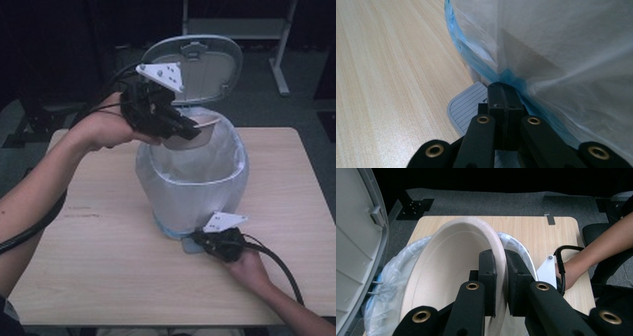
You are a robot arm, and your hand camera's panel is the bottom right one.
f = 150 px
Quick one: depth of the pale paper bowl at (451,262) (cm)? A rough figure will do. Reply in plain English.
The pale paper bowl at (451,262) is at a depth of 18 cm.
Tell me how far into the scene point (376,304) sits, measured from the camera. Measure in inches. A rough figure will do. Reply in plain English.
Point (376,304) is at a depth of 7 in.
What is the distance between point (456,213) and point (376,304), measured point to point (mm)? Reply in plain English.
The actual distance between point (456,213) and point (376,304) is close to 1472 mm.
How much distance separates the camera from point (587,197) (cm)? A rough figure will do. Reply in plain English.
Point (587,197) appears at a camera distance of 143 cm.
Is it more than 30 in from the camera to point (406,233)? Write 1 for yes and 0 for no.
1
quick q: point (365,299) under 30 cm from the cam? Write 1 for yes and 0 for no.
1
